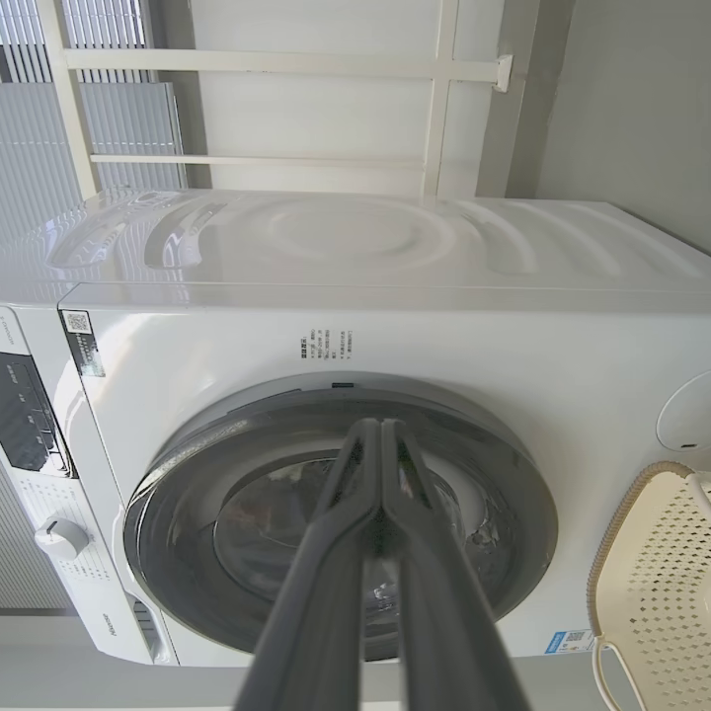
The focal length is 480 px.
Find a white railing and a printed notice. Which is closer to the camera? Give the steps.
White railing: pixel (442, 67), depth ~ 97.1 cm
Printed notice: pixel (329, 342), depth ~ 41.1 cm
Comparison: 41.1 < 97.1
Closer to the camera: printed notice
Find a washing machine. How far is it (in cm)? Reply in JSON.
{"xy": [180, 334], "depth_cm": 40.0}
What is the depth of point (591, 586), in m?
0.58
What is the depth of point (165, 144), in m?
1.06
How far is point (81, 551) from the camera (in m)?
0.54
